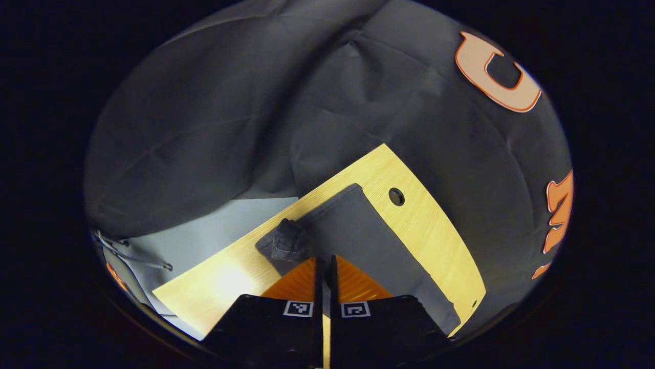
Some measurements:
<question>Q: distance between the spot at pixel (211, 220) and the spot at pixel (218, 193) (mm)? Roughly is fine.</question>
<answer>269 millimeters.</answer>
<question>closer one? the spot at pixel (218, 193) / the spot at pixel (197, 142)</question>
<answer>The spot at pixel (197, 142).</answer>
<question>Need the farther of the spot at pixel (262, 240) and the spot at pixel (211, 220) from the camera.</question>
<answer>The spot at pixel (211, 220).</answer>
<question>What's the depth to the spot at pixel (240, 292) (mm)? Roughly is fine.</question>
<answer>193 millimeters.</answer>
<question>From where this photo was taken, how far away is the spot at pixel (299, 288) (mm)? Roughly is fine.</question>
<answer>82 millimeters.</answer>
